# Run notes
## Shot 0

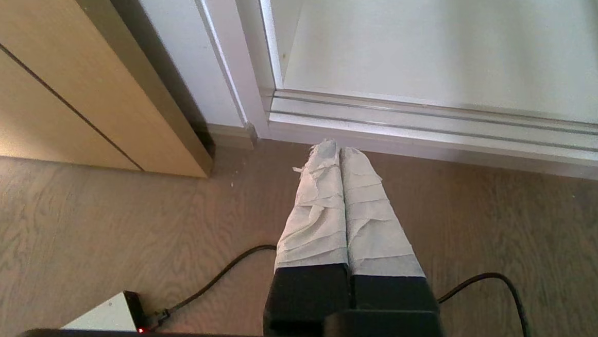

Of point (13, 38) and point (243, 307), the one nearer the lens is point (13, 38).
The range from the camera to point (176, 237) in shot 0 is 737 mm.
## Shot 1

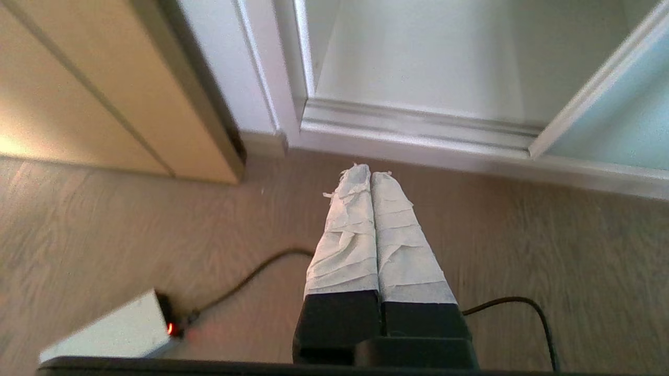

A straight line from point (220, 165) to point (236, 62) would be 220 mm long.
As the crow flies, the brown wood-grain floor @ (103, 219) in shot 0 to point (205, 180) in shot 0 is 240 mm.
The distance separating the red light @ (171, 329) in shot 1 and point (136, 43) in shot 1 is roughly 484 mm.
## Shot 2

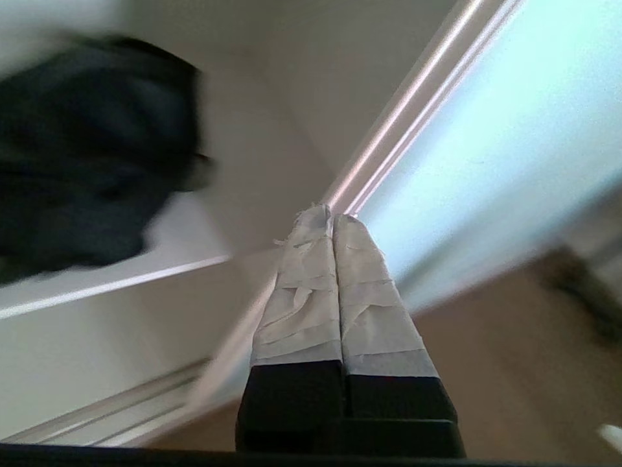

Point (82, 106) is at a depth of 512 mm.
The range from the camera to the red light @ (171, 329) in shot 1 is 621 mm.
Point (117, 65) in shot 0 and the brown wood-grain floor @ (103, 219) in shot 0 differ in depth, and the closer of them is point (117, 65) in shot 0.
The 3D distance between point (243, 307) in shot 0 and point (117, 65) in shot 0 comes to 487 mm.
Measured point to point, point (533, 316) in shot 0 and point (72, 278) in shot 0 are 942 mm apart.
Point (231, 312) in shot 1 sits 679 mm from the camera.
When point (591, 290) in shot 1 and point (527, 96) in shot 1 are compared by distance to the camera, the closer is point (591, 290) in shot 1.
